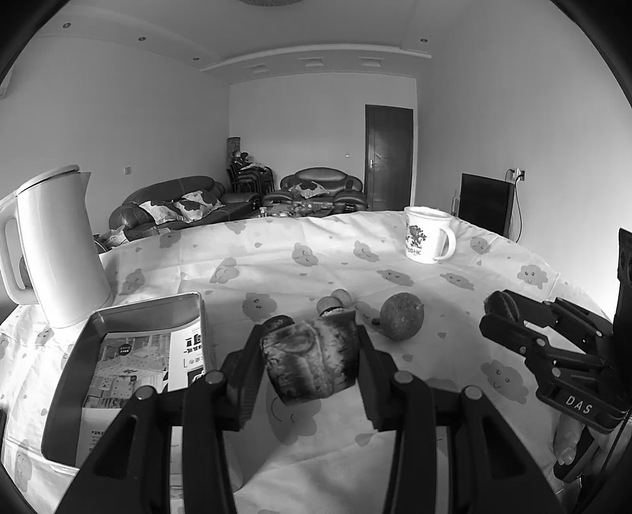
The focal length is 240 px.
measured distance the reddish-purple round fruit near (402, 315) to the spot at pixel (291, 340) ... 162 millimeters
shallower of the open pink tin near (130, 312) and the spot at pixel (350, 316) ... the spot at pixel (350, 316)
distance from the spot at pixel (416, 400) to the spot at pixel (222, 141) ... 4871 millimeters
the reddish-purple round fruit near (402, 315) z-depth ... 222 millimeters
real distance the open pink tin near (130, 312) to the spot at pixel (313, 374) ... 247 millimeters
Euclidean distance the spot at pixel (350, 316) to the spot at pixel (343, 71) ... 4890 millimeters
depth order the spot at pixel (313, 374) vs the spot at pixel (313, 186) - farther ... the spot at pixel (313, 186)
